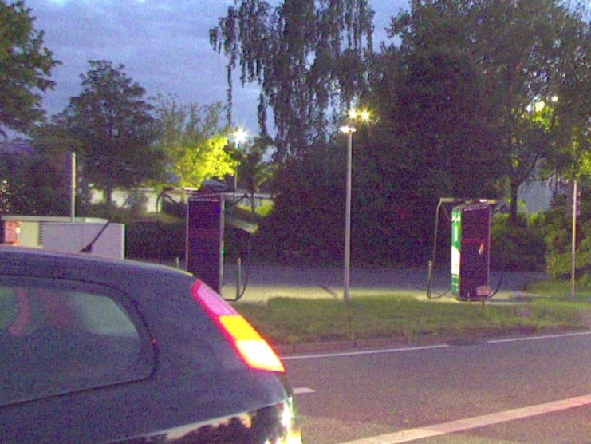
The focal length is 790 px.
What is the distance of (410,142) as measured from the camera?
36415 mm

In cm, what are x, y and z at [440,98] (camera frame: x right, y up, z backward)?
(677, 550, -3635)

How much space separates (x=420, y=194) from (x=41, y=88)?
1683 cm

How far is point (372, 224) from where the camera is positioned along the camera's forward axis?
115 ft

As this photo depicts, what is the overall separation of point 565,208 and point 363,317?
12.0 m

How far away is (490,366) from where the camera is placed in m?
9.59

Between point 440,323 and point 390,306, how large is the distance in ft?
9.91

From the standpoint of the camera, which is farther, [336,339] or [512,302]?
[512,302]

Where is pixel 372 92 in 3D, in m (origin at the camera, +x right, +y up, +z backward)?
(3.59, 5.65, -35.91)

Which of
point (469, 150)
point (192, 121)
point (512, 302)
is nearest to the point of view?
point (512, 302)

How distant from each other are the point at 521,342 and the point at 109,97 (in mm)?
39783

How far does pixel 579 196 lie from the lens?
2420 centimetres

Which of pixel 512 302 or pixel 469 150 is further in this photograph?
pixel 469 150

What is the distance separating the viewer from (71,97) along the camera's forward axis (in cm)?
4797

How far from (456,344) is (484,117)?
2579cm

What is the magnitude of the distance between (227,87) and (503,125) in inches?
495

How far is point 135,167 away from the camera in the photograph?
4775 cm

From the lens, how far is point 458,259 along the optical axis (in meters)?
18.6

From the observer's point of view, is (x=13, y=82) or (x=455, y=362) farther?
(x=13, y=82)

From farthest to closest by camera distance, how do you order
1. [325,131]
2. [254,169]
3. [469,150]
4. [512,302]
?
[254,169] > [469,150] > [325,131] > [512,302]

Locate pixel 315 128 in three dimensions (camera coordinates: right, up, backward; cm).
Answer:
(98, 399, -3559)

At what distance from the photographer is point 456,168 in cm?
4173

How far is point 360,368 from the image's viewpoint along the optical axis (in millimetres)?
9516
